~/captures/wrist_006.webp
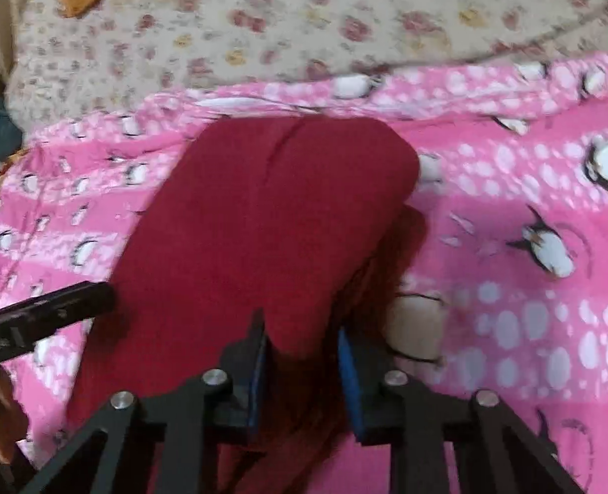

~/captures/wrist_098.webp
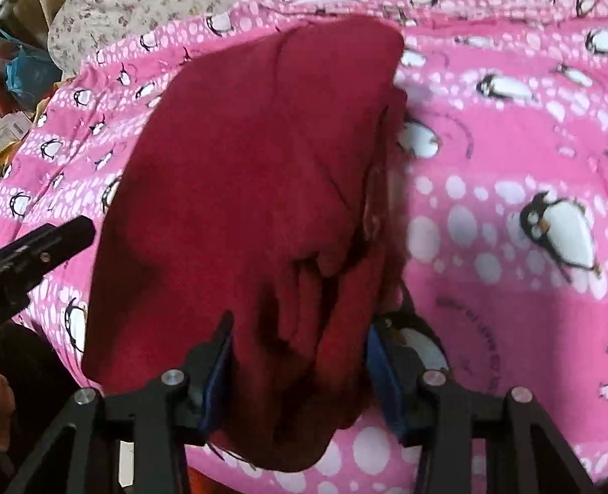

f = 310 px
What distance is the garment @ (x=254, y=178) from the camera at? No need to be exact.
0.13 meters

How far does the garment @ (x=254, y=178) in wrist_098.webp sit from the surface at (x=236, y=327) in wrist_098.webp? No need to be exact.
0.07 meters

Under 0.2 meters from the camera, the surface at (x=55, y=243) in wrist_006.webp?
No

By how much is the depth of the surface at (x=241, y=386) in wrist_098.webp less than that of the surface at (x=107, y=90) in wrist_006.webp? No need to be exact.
0.31 meters

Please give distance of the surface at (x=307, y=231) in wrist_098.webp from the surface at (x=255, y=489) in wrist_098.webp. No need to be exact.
0.16 meters

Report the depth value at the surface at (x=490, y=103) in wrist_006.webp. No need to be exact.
0.22 meters

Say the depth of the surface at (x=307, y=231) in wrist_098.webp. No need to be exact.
0.10 meters

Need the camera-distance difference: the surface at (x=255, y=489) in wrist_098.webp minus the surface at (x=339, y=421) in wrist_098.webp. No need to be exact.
0.04 meters

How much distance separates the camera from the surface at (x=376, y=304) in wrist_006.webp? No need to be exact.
0.17 meters

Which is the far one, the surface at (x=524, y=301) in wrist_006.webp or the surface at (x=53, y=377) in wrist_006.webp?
The surface at (x=53, y=377) in wrist_006.webp

